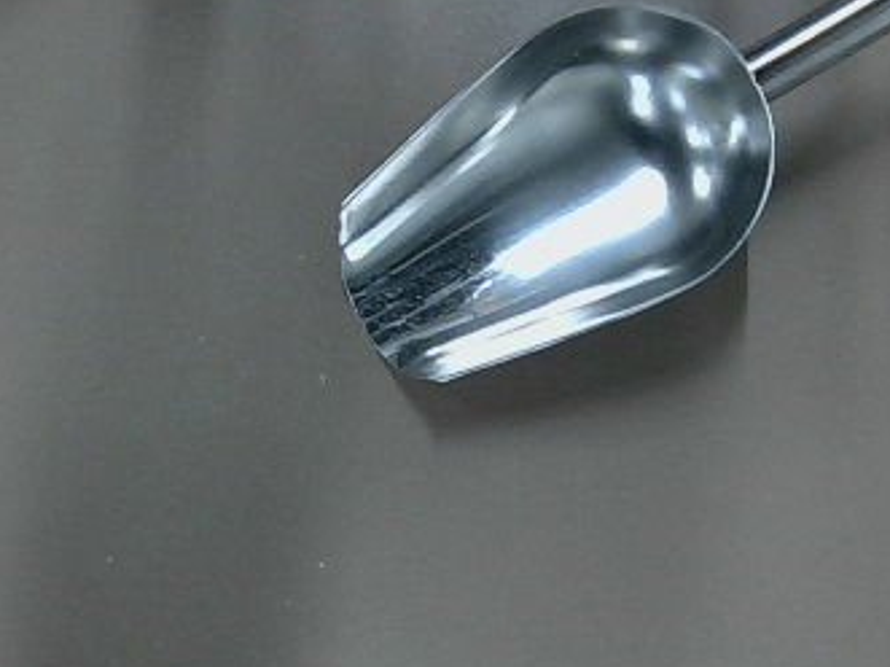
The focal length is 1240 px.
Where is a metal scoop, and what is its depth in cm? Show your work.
Position in the image: (587, 184)
Endpoints: (630, 7), (745, 238)
Span in the image = sqrt((745 - 630)^2 + (238 - 7)^2) = 258 px
True span: about 8.3 cm
Depth = focal length * true span / span in the image = 1240 * 8.3 / 258 = 39.9 cm
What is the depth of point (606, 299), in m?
0.40
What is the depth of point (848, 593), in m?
0.41
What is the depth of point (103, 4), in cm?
44.2
